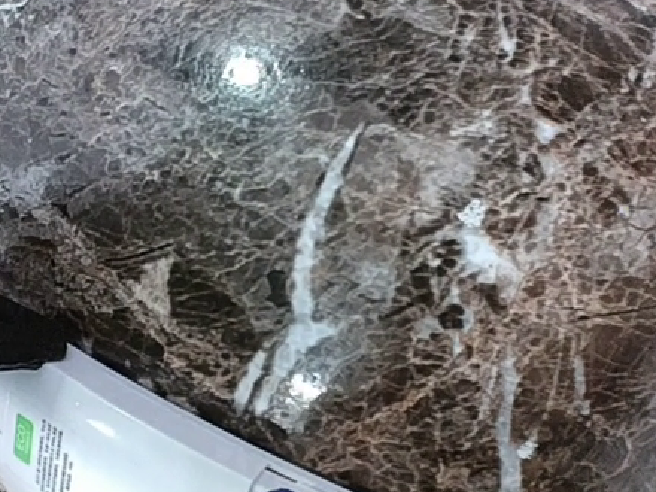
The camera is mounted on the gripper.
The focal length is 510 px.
What's the straight distance from the point at (39,93) over to the point at (552,352)?
[1] 26.2 centimetres
[2] 15.5 centimetres
Answer:
2
What's the spatial distance between the point at (631,263) and the point at (114,73)?
[1] 13.7 centimetres
[2] 25.5 centimetres
Answer:
1
depth from camera for the point at (114,73)
[1] 12.6 centimetres
[2] 7.5 centimetres
Answer:
1
Which is further into the scene, the point at (631,263) or the point at (39,93)?
[1] the point at (631,263)
[2] the point at (39,93)
Answer:
2
